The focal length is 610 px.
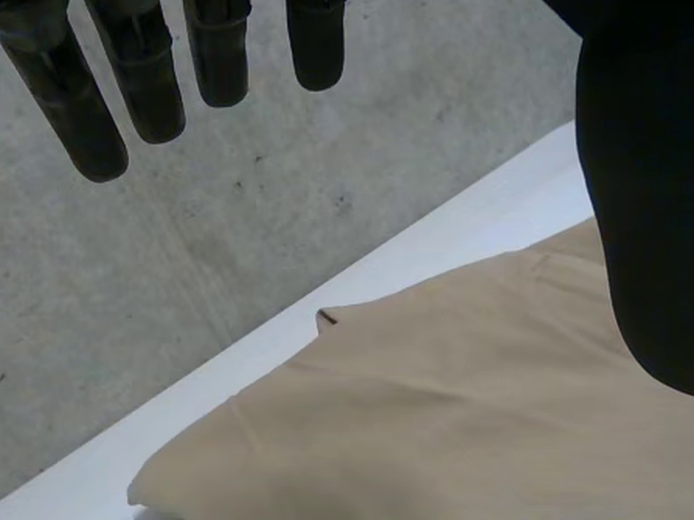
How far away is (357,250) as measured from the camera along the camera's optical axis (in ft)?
2.55

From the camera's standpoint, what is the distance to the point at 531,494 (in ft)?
0.88

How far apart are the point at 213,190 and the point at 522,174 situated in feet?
1.28

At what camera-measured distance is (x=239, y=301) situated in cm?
69.2

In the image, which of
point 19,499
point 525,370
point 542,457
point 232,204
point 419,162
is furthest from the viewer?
point 419,162

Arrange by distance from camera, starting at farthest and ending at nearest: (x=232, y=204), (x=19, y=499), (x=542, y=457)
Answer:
(x=232, y=204) → (x=19, y=499) → (x=542, y=457)

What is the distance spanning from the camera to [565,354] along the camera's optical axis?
34.2 centimetres

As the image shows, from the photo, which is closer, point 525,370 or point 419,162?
point 525,370

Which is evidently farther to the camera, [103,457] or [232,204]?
[232,204]

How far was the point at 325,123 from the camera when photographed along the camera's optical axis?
756 mm

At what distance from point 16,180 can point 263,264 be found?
0.27 metres

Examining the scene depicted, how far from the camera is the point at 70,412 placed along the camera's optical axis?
1.946 feet

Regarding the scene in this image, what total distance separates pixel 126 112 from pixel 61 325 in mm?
225

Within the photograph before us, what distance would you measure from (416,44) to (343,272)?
32.8 centimetres

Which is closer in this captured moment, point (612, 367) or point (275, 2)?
point (612, 367)

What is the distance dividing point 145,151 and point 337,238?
25.0 centimetres

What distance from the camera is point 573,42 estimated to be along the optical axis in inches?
39.52

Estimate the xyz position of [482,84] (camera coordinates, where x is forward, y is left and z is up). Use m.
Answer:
(0.893, -0.193, 0.250)

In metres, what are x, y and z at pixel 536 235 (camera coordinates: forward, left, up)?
(0.556, -0.170, 0.022)

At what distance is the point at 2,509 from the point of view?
0.53m

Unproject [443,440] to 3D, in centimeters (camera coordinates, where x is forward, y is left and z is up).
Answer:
(31.5, -5.0, -9.4)

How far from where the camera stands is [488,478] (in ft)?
0.93

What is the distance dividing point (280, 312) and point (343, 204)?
0.16 m
